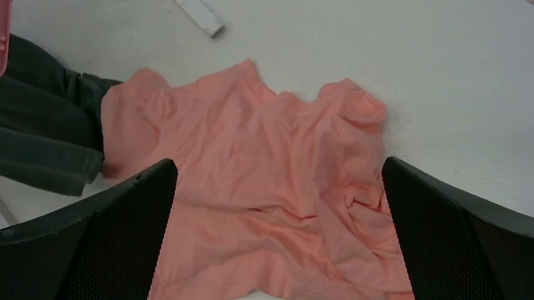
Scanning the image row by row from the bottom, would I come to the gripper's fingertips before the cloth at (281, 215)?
no
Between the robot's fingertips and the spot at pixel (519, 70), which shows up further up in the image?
the spot at pixel (519, 70)
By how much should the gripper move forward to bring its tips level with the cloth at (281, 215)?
9 cm
